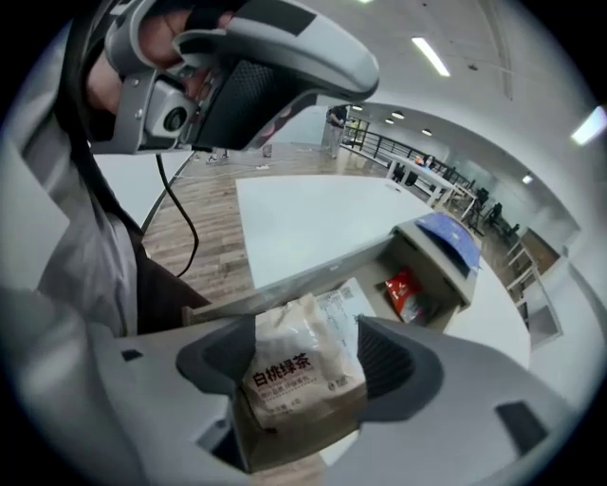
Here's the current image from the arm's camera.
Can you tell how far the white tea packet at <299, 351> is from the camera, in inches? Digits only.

4.3

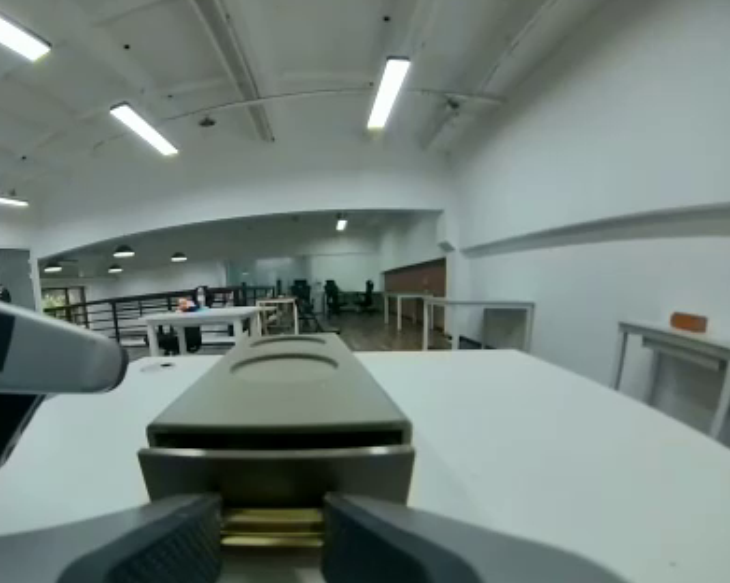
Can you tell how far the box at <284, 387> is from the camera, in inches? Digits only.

5.0

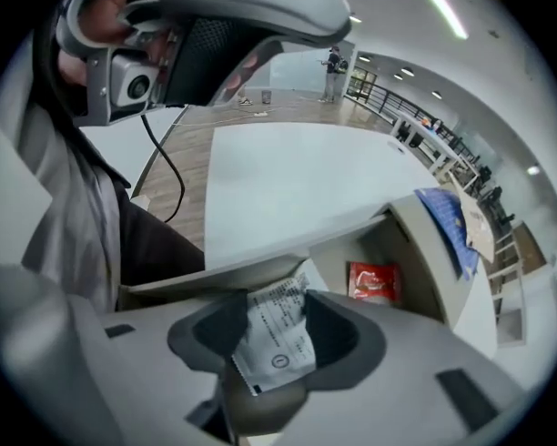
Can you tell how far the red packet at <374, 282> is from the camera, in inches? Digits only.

4.3

